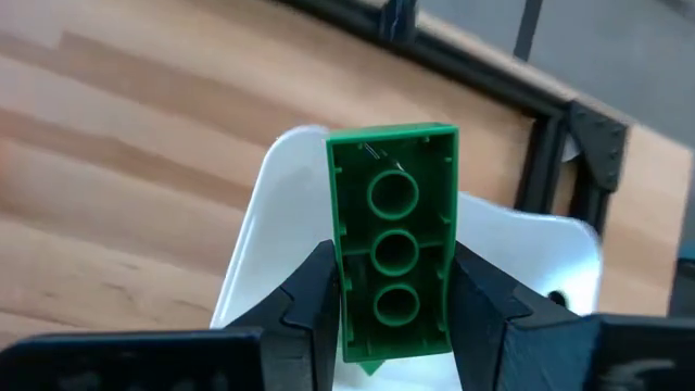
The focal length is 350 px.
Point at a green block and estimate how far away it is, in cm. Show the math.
Location: (392, 162)
Opposite edges: (335, 247), (453, 237)
Size in the image = √((453 − 335)² + (247 − 237)²) = 118 px
Physical size ≈ 3.0 cm
Depth = focal length × physical size ÷ size in the image = 350 × 3.0 ÷ 118 = 8.9 cm
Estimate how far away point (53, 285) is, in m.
0.20
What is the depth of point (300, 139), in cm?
16.0
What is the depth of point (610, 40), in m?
1.45
